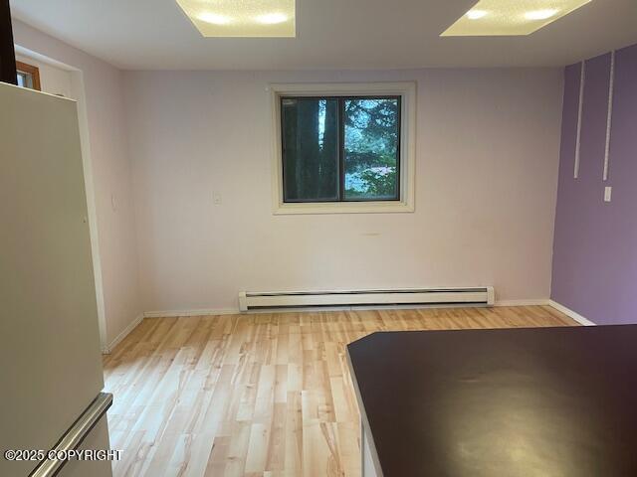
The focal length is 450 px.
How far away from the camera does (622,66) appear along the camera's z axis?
3146mm

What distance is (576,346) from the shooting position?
1.35 metres

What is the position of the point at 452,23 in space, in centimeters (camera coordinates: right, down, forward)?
(75, -120, 250)

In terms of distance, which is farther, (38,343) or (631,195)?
(631,195)

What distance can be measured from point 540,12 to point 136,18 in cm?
231

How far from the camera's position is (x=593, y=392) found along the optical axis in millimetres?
1089

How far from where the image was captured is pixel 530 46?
311 cm

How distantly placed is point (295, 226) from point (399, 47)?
174 centimetres

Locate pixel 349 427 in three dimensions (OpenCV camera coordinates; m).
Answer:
(0.16, 0.99, 2.35)

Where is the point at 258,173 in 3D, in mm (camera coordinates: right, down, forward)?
(-531, -575, 3943)

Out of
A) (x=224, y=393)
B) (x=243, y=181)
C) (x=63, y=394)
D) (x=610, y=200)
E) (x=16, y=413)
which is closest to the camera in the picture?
(x=16, y=413)

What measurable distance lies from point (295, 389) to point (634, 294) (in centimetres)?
242

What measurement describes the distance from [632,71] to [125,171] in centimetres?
389

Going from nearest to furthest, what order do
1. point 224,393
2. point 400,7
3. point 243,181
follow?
1. point 400,7
2. point 224,393
3. point 243,181

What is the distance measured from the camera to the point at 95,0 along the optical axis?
6.79ft

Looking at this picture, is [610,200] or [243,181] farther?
[243,181]

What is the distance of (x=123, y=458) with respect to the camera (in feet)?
7.02

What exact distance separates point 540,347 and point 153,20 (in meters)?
2.38

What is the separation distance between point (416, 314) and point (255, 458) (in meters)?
2.31

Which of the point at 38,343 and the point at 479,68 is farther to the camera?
the point at 479,68

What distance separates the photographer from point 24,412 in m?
0.92

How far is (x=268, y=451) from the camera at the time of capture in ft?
7.13

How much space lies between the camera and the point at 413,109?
3.89 meters
